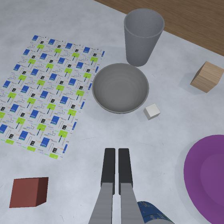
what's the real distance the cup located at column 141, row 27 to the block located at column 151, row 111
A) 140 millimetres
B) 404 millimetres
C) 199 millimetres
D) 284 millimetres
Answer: C) 199 millimetres
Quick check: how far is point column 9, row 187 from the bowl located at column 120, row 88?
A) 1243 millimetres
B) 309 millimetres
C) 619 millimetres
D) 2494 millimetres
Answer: B) 309 millimetres
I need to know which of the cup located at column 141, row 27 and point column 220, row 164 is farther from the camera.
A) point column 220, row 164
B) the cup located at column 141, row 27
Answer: B) the cup located at column 141, row 27
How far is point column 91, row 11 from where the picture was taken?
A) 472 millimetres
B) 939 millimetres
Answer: A) 472 millimetres
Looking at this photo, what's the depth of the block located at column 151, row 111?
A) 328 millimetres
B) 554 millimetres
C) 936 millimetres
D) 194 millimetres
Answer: A) 328 millimetres
